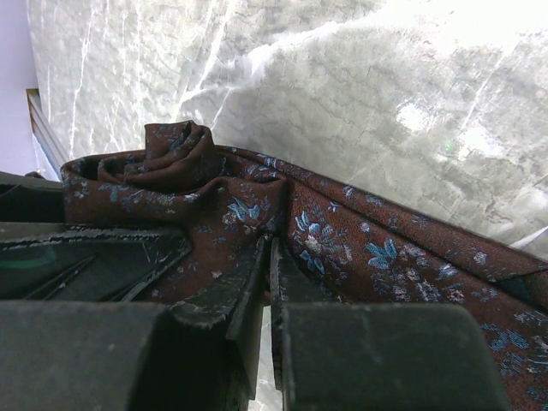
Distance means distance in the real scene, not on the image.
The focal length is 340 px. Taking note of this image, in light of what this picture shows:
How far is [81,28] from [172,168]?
0.774 feet

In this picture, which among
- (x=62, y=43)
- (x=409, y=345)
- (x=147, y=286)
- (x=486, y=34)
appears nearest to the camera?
(x=409, y=345)

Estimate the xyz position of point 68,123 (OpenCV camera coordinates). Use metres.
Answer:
(-0.246, -0.092, 0.385)

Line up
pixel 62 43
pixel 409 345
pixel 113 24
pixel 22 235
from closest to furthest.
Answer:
pixel 409 345
pixel 22 235
pixel 113 24
pixel 62 43

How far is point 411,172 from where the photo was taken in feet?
0.34

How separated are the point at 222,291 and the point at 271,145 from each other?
78mm

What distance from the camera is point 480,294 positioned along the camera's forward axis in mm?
89

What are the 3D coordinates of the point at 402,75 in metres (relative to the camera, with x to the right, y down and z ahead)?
(0.036, -0.038, 0.099)

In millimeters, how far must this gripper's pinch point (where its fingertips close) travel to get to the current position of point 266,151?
42

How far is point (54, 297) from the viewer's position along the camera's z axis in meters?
0.11

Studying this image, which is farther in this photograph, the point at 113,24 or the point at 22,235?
the point at 113,24

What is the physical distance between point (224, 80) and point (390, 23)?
8.5 cm

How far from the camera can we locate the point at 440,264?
0.10 meters

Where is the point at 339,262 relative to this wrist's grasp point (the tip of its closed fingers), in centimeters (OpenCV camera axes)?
(2.6, 0.3, -2.9)

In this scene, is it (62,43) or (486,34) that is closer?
(486,34)

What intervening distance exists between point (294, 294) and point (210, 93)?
122 mm

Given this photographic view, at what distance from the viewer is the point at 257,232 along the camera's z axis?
138 millimetres

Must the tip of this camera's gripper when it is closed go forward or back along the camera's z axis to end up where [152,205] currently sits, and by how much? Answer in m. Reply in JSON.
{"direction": "back", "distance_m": 0.024}

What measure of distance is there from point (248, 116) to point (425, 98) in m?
0.08

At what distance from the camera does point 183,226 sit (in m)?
0.14

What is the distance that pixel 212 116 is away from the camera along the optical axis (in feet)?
0.57

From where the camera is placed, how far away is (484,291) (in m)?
0.09

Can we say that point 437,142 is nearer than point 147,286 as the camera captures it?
Yes

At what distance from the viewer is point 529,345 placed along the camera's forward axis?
84mm

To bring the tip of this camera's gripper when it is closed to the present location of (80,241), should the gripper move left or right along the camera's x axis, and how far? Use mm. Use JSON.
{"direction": "left", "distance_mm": 64}

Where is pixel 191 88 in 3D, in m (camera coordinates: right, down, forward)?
(-0.048, -0.062, 0.181)

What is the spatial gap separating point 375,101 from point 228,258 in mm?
81
